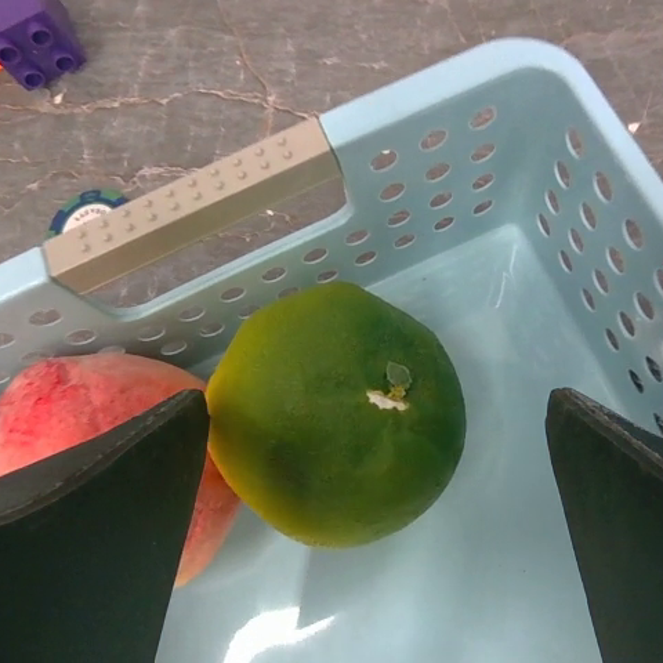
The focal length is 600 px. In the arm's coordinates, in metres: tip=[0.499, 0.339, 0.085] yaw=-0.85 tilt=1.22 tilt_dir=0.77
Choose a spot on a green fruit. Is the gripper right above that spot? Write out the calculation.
Green fruit: at (334, 390)
Where the gripper would land: (375, 400)
Gap right in the image ≈ -0.009 m
Gap up in the image ≈ 0.001 m
Image right, in the arm's axes = (cos(yaw), sin(yaw)) = (cos(-0.85), sin(-0.85)) = (0.660, -0.751)
Image up, in the arm's axes = (-sin(yaw), cos(yaw)) = (0.751, 0.660)
Move = gap right × image right + gap up × image up = -0.009 × (0.660, -0.751) + 0.001 × (0.751, 0.660) = (-0.005, 0.007) m
Target = tip + move = (0.499, 0.339) + (-0.005, 0.007) = (0.494, 0.346) m
Distance to move = √((-0.005)² + 0.007²) = 0.009 m
Lined up (within 0.02 m)? 0.009 < 0.02, so yes
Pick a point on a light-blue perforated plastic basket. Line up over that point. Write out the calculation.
Light-blue perforated plastic basket: at (513, 228)
Where the gripper would land: (375, 400)
Gap right in the image ≈ 0.045 m
Gap up in the image ≈ 0.077 m
Image right, in the arm's axes = (cos(yaw), sin(yaw)) = (cos(-0.85), sin(-0.85)) = (0.660, -0.751)
Image up, in the arm's axes = (-sin(yaw), cos(yaw)) = (0.751, 0.660)
Move = gap right × image right + gap up × image up = 0.045 × (0.660, -0.751) + 0.077 × (0.751, 0.660) = (0.088, 0.017) m
Target = tip + move = (0.499, 0.339) + (0.088, 0.017) = (0.587, 0.356) m
Distance to move = √(0.088² + 0.017²) = 0.090 m
Lined up before moving (within 0.02 m)? 0.090 ≥ 0.02, so no
